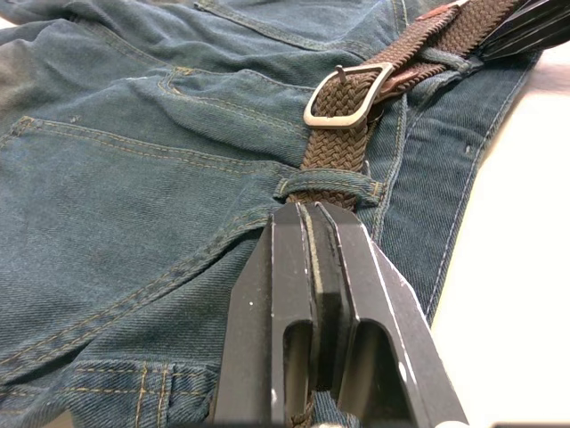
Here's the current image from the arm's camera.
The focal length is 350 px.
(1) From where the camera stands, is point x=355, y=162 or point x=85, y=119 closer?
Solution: point x=355, y=162
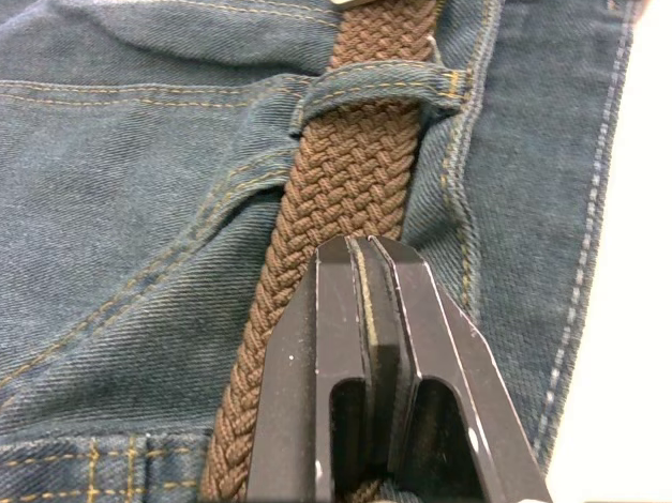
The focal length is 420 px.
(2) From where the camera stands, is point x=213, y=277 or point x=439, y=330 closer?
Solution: point x=439, y=330
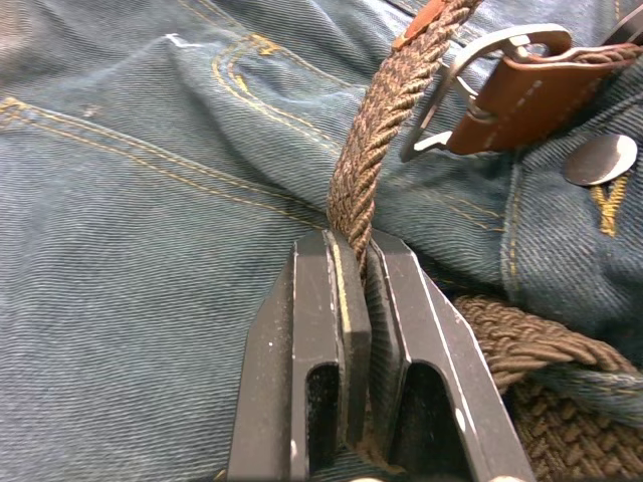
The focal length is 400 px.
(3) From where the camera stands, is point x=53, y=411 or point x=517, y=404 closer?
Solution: point x=517, y=404
